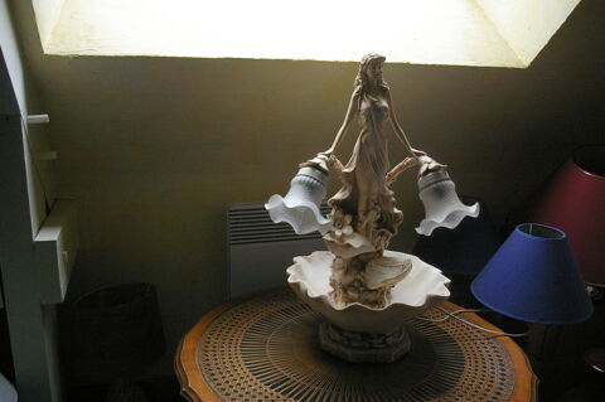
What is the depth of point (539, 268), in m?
1.042
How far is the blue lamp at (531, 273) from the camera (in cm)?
111.6
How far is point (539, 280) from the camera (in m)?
1.042
